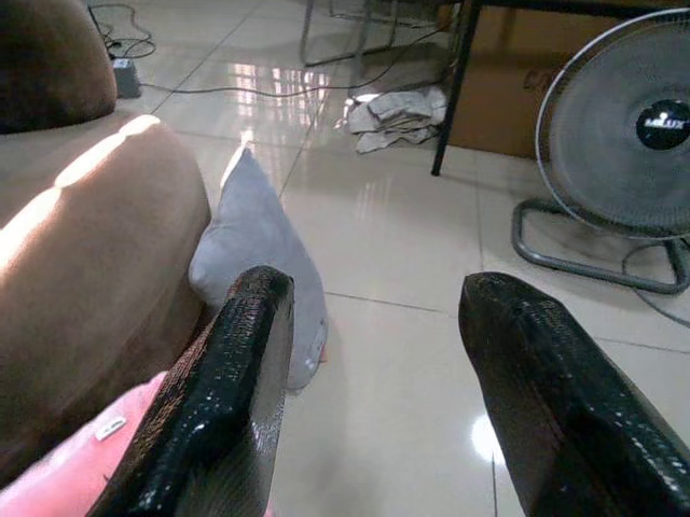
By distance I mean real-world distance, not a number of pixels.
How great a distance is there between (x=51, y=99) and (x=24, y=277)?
0.386m

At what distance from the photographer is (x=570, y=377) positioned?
0.197 ft

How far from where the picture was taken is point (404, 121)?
1311 millimetres

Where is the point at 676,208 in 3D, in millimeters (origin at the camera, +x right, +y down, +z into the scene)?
(662, -92, 862)

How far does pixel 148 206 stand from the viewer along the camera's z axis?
0.588 meters

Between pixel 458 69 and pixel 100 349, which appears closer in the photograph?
pixel 100 349

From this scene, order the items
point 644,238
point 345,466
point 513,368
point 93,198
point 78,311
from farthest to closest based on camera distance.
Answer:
point 644,238
point 345,466
point 93,198
point 78,311
point 513,368

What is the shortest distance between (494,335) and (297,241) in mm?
630

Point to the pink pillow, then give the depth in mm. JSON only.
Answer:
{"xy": [80, 451], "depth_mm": 408}

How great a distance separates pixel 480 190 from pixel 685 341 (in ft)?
1.884

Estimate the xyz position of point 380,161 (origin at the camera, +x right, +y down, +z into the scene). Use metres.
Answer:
(0.112, -0.275, 1.287)

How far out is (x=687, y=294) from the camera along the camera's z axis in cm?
97.1

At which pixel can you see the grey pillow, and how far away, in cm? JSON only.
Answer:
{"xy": [265, 253], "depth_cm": 60.7}

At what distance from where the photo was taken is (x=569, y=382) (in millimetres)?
60

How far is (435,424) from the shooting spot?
0.775m

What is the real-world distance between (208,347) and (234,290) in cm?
2.0

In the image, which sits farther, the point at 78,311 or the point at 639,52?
the point at 639,52

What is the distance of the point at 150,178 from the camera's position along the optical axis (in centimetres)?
62.5

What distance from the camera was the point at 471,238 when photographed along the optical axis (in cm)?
107.8
